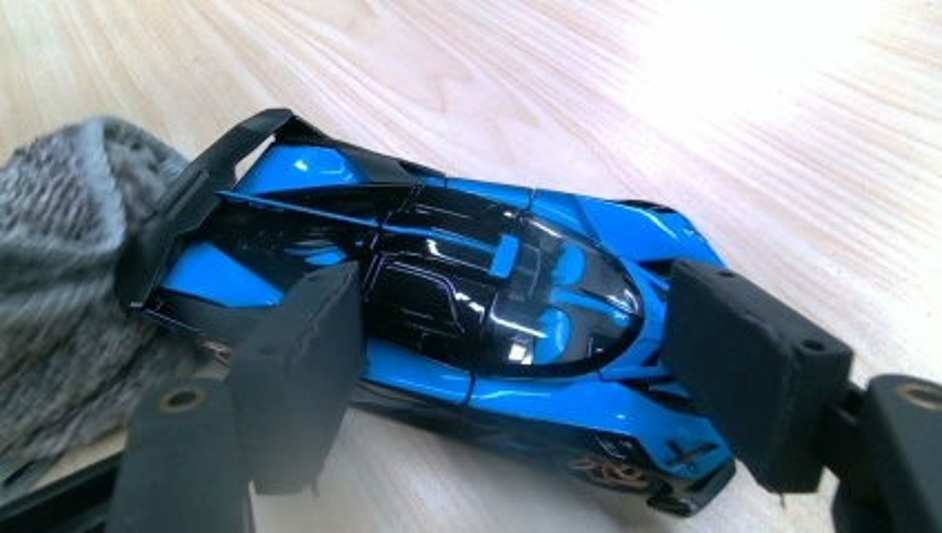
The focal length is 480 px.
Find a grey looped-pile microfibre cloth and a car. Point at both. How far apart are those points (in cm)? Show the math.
Grey looped-pile microfibre cloth: pixel (87, 356), depth ≈ 10.8 cm
Car: pixel (514, 274), depth ≈ 10.4 cm
Gap across the image ≈ 9.8 cm
Depth gap = 10.8 - 10.4 = 0.4 cm
Distance = sqrt(gap across the image^2 + depth gap^2) = sqrt(9.8^2 + 0.4^2) = 9.8 cm
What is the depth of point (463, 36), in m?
0.223
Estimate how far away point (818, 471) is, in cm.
6.4
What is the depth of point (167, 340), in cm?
12.1
